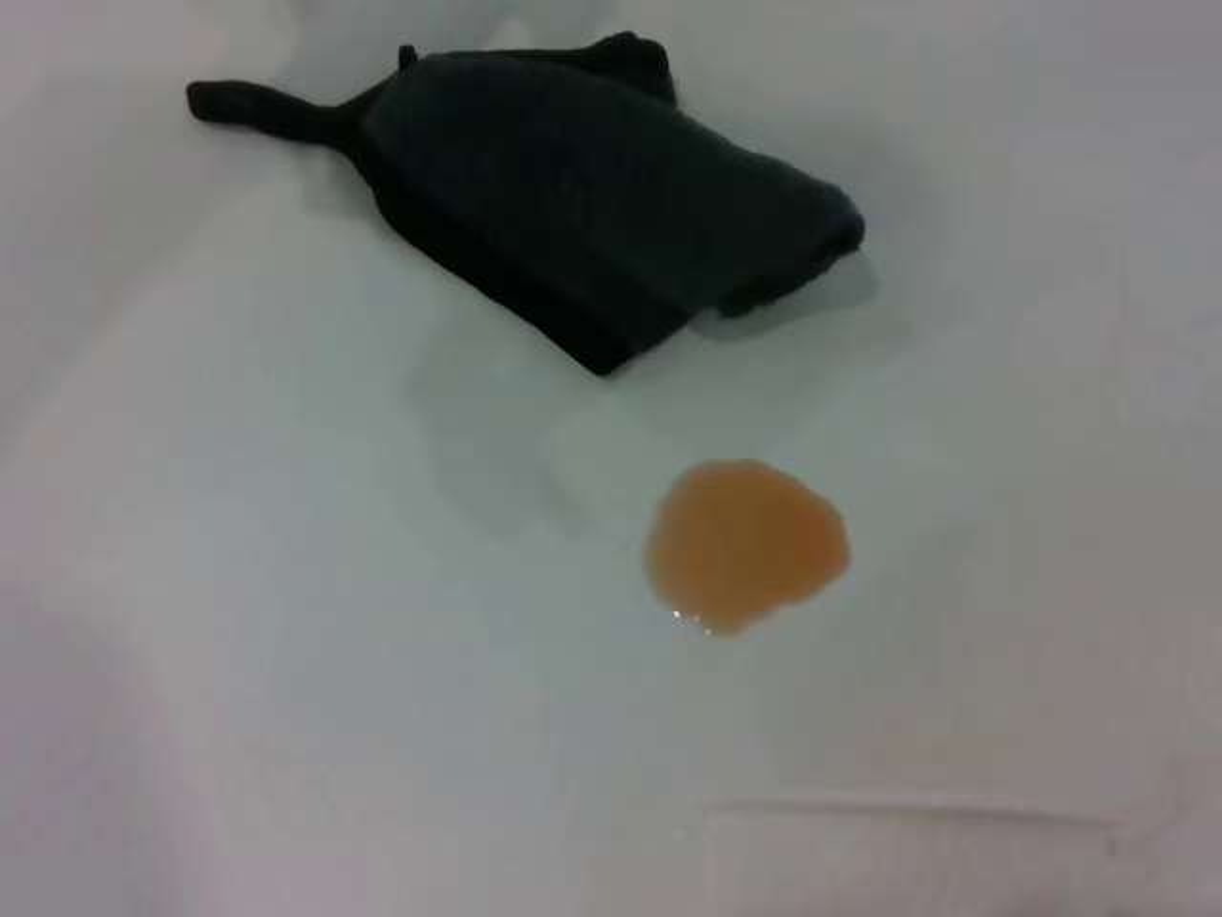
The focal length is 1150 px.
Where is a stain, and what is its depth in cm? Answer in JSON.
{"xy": [745, 543], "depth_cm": 26.3}
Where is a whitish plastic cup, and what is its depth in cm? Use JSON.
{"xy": [846, 854], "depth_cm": 23.3}
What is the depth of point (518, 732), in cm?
24.8
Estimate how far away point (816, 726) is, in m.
0.24
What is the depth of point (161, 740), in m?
0.25
